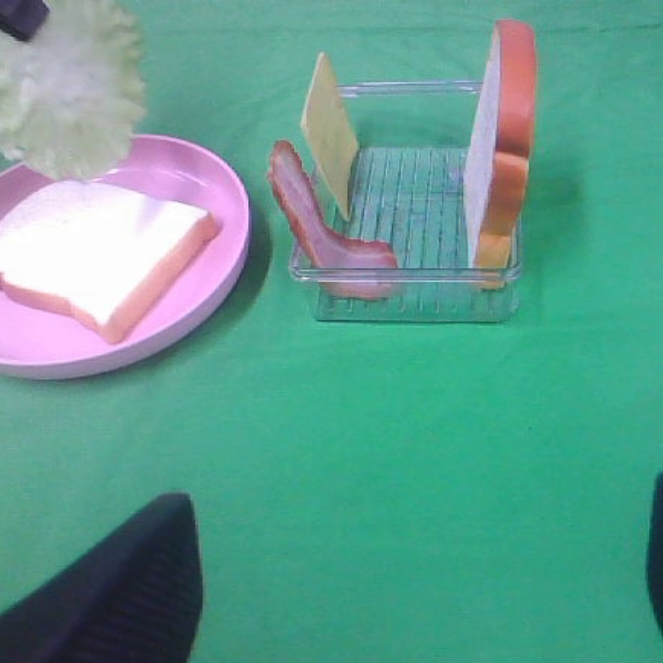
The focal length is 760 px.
> If I'm looking through this camera, how far away is the plate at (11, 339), in inches? Reply in plain English.
Depth: 18.3in.
> Tell me the sideways distance I'd have to cover to line up with the plate. [inches] Reply in plain English.
Roughly 9.4in left for the plate.
> Looking at the image, how far left or right of the fingertips is the bacon strip, in inches? Reply in plain English.
About 1.8in left, I think.
> how much further does the gripper need to advance to be level with the bacon strip
[inches] Reply in plain English.
Around 14.2in forward.
